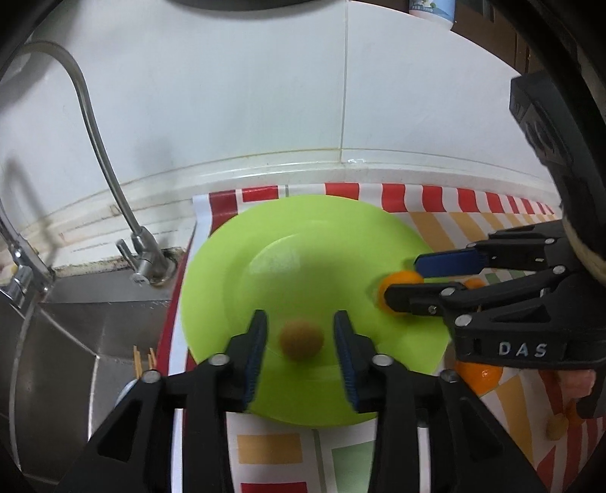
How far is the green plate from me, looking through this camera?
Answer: Looking through the camera, the green plate is about 206 mm away.
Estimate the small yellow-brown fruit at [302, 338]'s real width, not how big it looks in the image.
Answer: The real width of the small yellow-brown fruit at [302, 338] is roughly 27 mm.
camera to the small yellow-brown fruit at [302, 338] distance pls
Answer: The camera sees the small yellow-brown fruit at [302, 338] at a depth of 136 mm.
